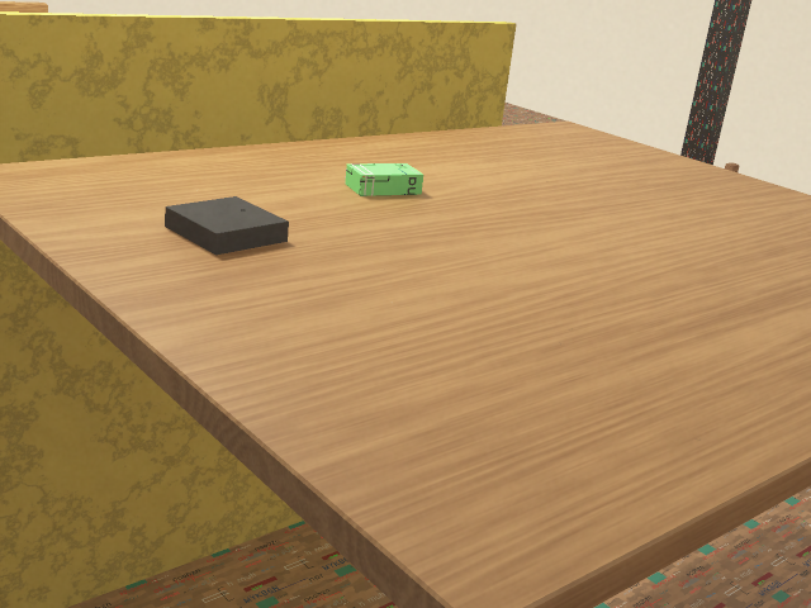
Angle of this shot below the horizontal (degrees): 22
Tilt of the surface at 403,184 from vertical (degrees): 0
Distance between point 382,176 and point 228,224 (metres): 0.285
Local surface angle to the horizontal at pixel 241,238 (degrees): 90
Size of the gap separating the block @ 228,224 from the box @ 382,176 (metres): 0.186
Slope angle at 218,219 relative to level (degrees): 0
